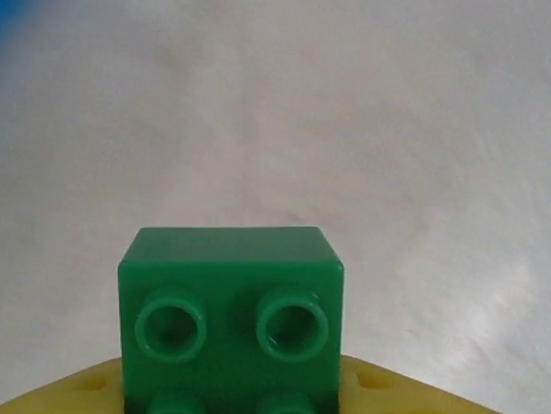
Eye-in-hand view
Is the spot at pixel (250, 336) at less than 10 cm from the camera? Yes
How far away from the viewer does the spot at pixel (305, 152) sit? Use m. 0.217 m
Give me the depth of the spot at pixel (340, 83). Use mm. 220 mm
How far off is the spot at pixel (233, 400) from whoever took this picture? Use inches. 2.9 in
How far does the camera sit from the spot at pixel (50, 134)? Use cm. 20.4 cm
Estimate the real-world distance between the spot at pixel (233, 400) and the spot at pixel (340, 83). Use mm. 170 mm
